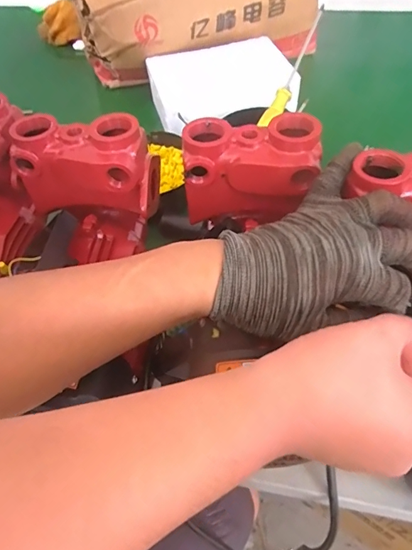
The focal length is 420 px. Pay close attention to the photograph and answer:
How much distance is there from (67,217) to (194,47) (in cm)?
46.5

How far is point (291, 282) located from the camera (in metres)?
0.261

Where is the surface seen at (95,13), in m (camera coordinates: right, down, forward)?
(-0.162, -0.380, 0.613)

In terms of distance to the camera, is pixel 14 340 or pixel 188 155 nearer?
pixel 14 340

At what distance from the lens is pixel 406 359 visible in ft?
0.914

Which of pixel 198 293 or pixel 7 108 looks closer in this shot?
pixel 198 293

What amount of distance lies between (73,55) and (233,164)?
746 millimetres

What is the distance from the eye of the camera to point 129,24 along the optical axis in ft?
2.062

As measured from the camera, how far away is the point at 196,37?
27.02 inches

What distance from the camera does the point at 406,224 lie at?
287 millimetres

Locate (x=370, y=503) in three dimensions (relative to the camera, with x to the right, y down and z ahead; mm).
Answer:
(142, 197, 357)

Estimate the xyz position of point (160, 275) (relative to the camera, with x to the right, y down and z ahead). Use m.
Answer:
(-0.029, 0.000, 0.264)

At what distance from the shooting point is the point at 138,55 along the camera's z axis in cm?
68.5

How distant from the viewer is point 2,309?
248 mm

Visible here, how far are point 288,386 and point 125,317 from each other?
11.1 cm

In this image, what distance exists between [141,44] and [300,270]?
565mm

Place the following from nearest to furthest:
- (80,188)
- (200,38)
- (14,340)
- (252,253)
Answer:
(14,340) < (252,253) < (80,188) < (200,38)

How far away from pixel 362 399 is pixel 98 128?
0.291 metres

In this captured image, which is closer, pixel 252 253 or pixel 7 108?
pixel 252 253

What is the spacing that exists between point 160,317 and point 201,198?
0.144 metres

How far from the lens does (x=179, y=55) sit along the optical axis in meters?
0.693

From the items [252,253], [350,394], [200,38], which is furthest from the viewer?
[200,38]

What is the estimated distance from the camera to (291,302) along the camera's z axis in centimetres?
26.2
